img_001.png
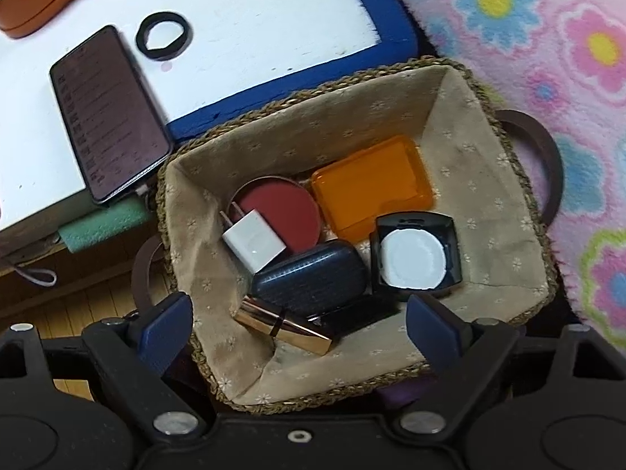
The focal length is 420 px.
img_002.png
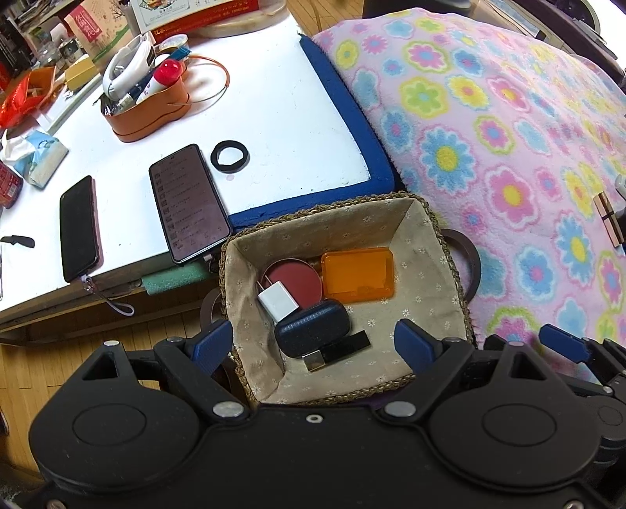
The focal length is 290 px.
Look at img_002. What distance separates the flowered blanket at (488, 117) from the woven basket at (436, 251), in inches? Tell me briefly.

roughly 7.1 inches

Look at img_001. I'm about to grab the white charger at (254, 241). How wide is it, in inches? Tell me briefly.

Something like 1.4 inches.

